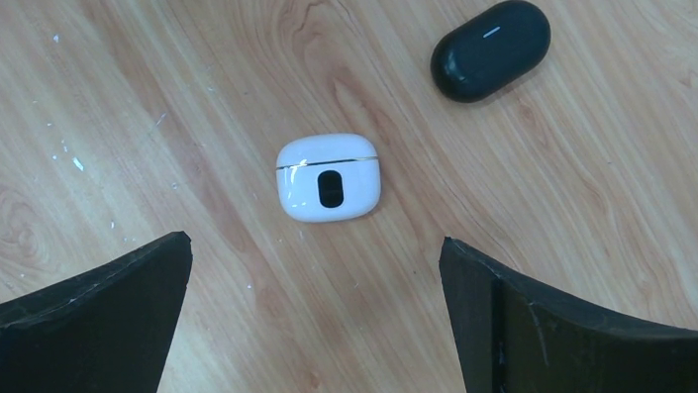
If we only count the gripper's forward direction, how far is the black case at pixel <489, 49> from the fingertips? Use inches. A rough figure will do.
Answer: It's 5 in.
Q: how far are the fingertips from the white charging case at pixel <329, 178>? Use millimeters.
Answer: Roughly 69 mm.
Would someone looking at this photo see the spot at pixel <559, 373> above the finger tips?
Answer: No.
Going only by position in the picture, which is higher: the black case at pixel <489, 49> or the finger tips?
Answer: In the picture, the black case at pixel <489, 49> appears higher than the finger tips.
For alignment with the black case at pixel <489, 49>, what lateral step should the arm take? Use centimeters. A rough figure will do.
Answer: From here, 9 cm to the right.
